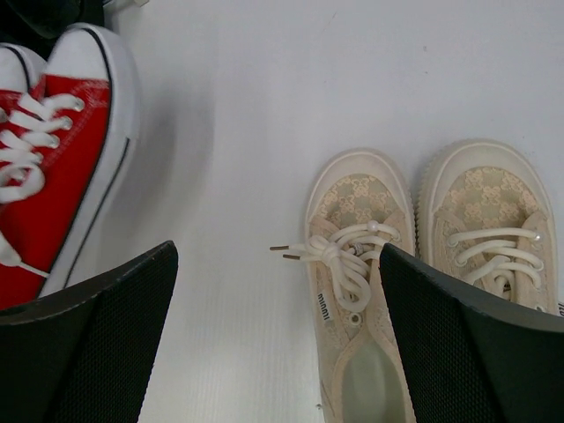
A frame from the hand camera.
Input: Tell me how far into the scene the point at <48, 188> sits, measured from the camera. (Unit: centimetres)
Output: 23.3
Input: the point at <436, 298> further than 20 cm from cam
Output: No
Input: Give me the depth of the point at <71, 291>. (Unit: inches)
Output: 3.6
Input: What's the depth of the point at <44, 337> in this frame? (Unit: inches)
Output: 2.7
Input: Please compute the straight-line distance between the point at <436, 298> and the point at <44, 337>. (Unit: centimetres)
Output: 9.5
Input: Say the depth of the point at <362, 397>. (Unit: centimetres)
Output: 24.0
